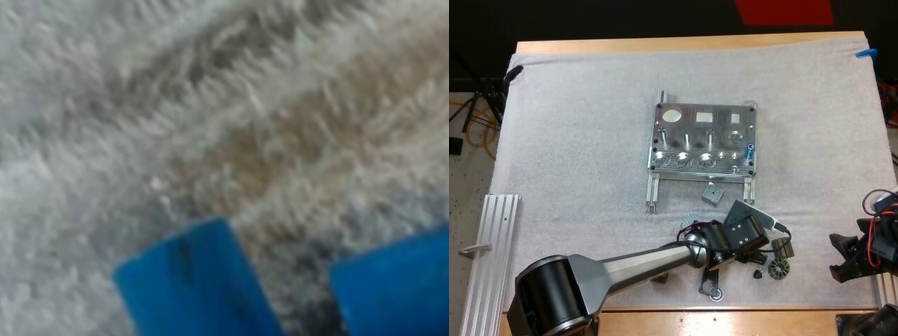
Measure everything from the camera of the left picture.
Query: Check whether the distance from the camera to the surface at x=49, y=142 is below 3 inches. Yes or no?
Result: no
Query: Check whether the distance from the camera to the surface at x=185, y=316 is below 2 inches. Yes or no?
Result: no
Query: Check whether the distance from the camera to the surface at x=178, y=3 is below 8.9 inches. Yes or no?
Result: yes
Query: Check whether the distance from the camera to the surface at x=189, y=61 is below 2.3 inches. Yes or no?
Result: no
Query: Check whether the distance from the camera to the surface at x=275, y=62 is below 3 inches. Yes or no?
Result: no
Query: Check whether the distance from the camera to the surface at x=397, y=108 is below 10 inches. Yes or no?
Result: yes
